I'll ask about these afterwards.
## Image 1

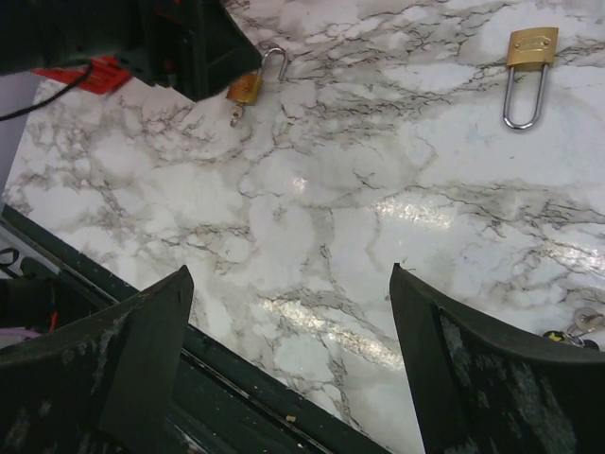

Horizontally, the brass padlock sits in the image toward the right.
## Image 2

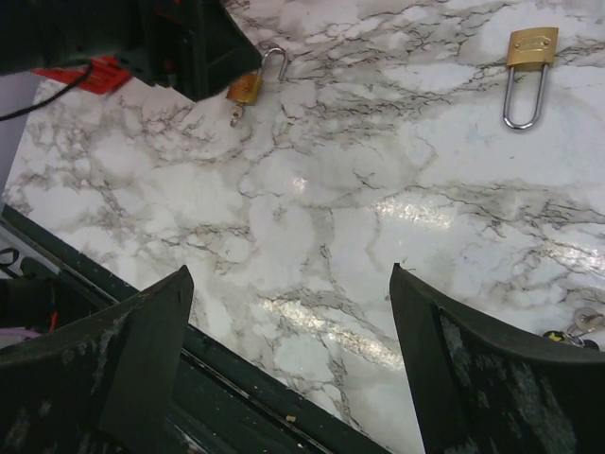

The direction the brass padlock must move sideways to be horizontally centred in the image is left.
